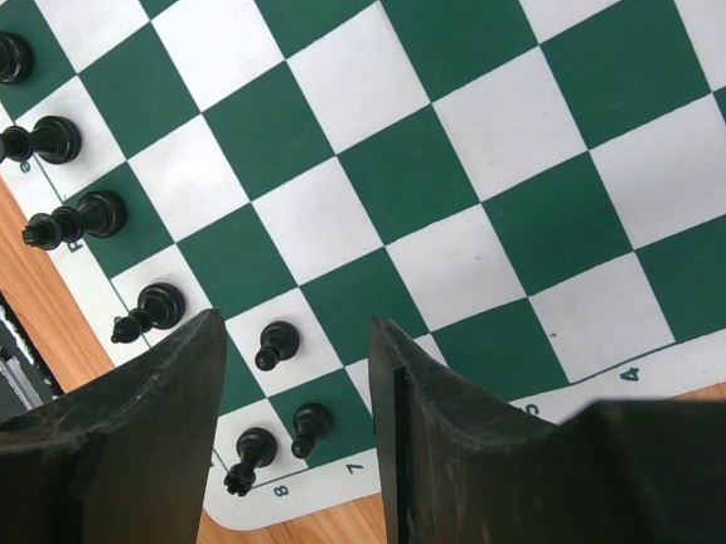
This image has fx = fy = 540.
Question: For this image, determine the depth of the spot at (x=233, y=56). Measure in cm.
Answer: Approximately 18.5 cm.

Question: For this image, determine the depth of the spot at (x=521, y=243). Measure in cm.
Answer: Approximately 19.1 cm.

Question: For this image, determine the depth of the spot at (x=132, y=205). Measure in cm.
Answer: Approximately 20.8 cm.

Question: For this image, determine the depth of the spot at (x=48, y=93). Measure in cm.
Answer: Approximately 19.9 cm.

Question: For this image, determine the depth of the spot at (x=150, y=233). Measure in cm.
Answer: Approximately 21.1 cm.

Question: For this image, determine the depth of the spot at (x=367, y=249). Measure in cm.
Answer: Approximately 19.9 cm.

